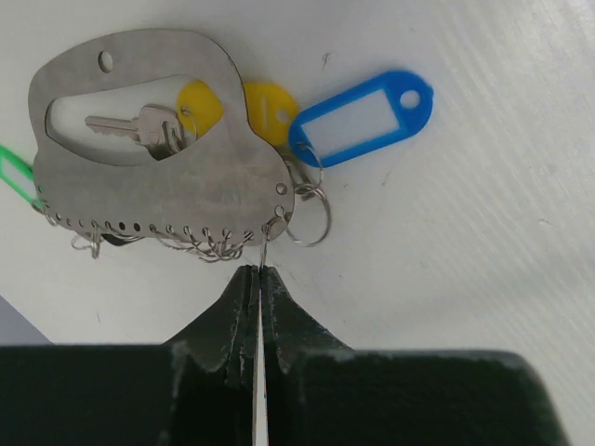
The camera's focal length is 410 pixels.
TCP lateral offset to the keys near (138, 128): 5 cm to the left
the green tag near (10, 170) sideways distance from gripper: 15 cm to the left
the keys near (138, 128) depth (from camera): 17 cm
fingertip distance (the blue tag near (359, 116)): 7 cm
camera-to-green tag near (10, 170) distance: 24 cm
